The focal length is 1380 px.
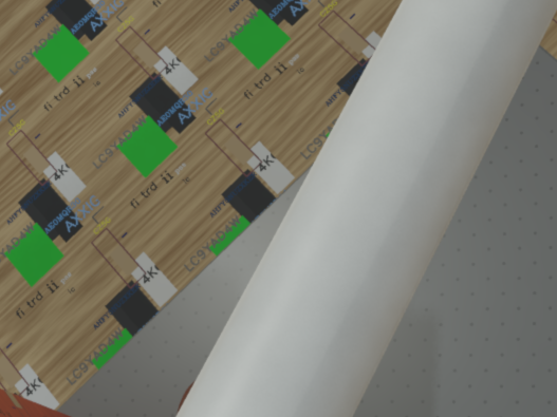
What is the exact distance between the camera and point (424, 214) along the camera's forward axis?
57.9 cm

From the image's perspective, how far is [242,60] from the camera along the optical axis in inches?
78.90

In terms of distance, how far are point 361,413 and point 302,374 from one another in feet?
1.313

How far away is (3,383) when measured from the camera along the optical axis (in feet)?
6.425

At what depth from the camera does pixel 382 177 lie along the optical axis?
0.575m

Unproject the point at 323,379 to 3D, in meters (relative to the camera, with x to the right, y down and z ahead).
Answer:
(0.018, 0.069, 0.554)

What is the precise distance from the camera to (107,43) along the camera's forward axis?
2088mm

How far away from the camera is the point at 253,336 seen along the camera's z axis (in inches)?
22.03

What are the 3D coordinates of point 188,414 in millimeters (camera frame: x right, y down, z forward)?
(-36, 83, 559)

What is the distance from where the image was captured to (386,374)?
945 millimetres

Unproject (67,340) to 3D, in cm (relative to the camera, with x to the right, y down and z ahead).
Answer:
(-29.5, 18.4, 194.8)

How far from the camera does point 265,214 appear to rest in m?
1.013

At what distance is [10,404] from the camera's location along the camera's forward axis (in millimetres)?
884
